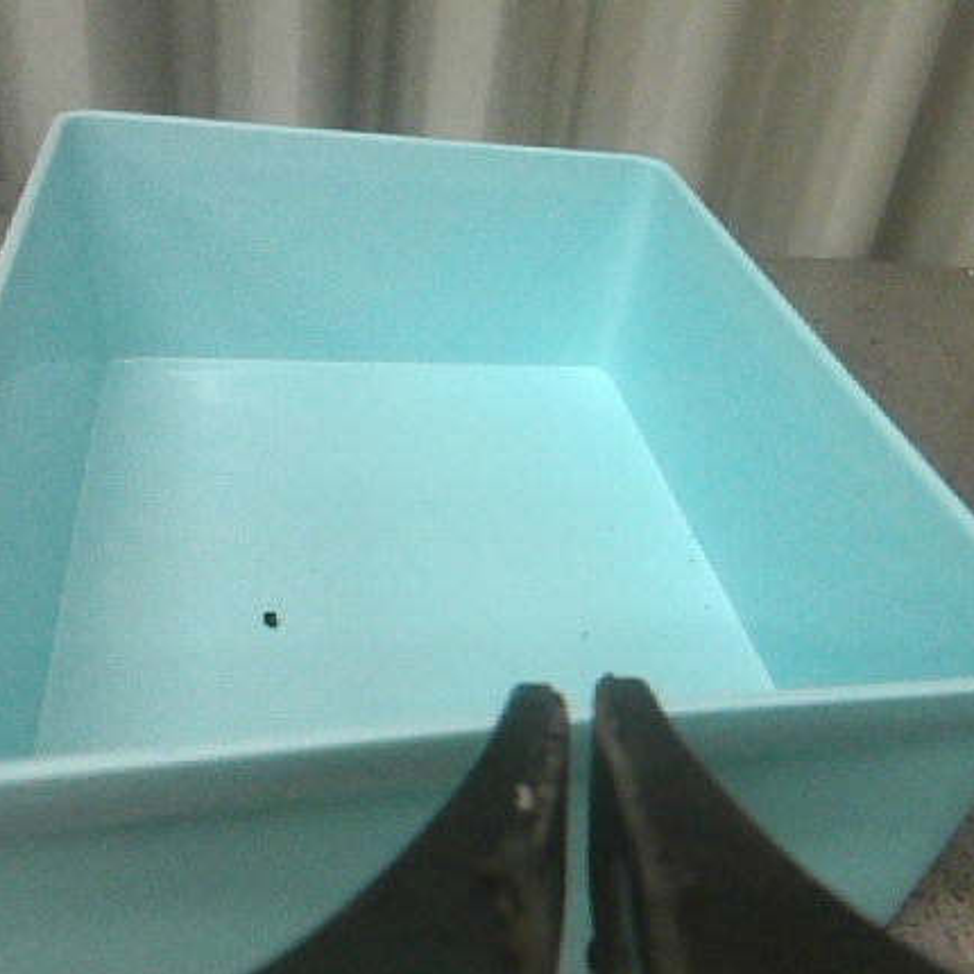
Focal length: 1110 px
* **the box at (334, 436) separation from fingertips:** 34.2 centimeters
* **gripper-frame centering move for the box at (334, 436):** left by 9.2 centimeters, down by 5.9 centimeters
